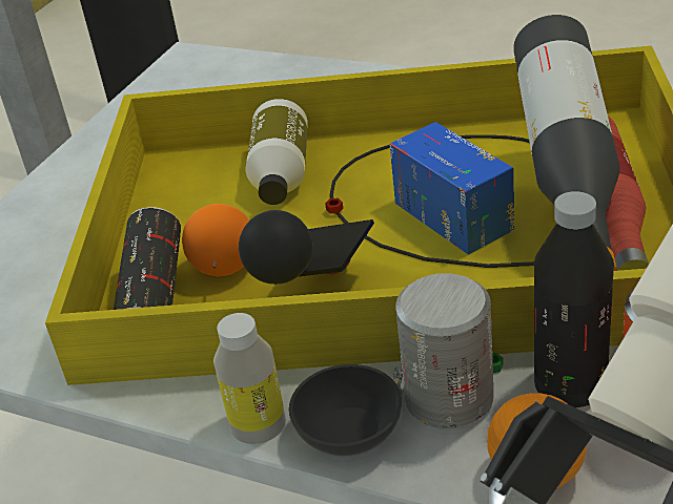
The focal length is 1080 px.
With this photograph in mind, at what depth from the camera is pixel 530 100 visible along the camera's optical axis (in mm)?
1039

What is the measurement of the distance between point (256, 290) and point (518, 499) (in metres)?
0.54

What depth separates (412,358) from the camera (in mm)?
847

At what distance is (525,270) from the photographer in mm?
1028

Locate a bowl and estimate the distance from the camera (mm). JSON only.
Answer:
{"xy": [345, 408], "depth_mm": 908}

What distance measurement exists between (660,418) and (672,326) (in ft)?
0.14

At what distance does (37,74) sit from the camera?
7.372 feet

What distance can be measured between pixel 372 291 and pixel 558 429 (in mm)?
384

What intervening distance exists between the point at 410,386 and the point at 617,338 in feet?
0.64

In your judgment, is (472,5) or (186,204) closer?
(186,204)

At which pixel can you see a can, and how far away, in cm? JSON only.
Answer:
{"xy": [148, 259], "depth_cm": 100.5}

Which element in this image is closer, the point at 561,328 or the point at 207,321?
the point at 561,328

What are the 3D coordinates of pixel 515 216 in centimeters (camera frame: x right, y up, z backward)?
(18.2, 3.6, -109.8)

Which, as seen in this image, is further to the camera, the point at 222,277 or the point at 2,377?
the point at 222,277

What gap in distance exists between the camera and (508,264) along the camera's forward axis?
40.67 inches

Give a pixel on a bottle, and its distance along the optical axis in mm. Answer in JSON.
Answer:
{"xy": [572, 303], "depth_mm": 819}

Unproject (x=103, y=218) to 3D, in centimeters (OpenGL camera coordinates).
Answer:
(-23.5, 3.3, -109.1)

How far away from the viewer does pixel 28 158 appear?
2.37 metres

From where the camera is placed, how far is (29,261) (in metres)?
1.14

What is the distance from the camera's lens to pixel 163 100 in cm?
124.0
